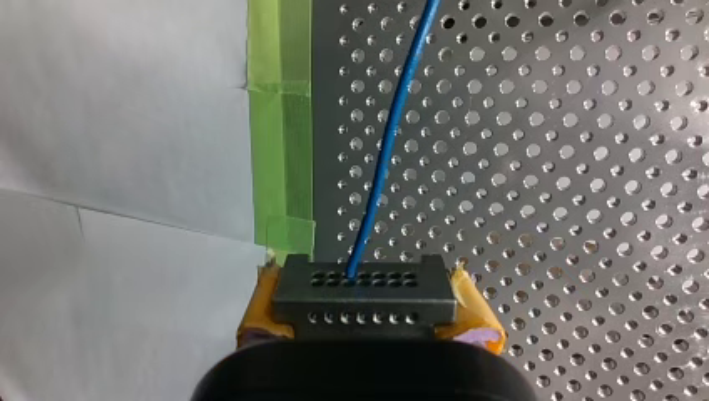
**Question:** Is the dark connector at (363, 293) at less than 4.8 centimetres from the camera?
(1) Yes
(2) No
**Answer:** 2

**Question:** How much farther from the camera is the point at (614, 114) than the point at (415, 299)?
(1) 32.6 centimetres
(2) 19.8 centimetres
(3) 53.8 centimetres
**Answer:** 2

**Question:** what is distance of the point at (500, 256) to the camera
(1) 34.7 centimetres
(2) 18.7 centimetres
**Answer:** 1

